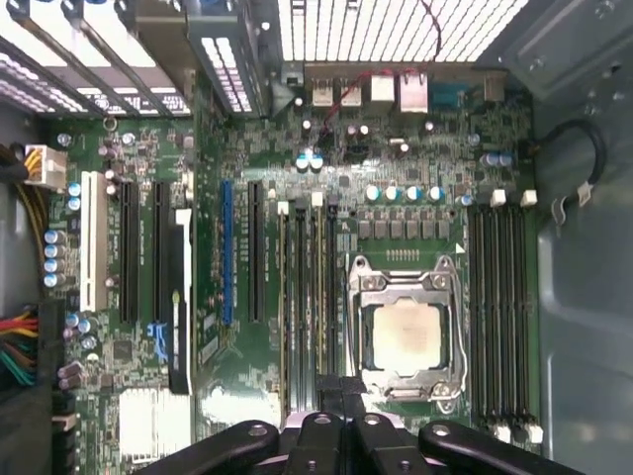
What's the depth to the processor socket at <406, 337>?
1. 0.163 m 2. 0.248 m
2. 0.248 m
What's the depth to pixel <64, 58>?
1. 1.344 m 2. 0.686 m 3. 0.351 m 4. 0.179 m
4. 0.179 m
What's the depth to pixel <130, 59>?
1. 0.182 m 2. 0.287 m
1. 0.182 m
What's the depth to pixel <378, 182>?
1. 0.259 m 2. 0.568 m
1. 0.259 m
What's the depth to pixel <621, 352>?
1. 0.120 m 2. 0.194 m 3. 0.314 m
2. 0.194 m
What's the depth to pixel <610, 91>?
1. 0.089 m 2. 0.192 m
2. 0.192 m
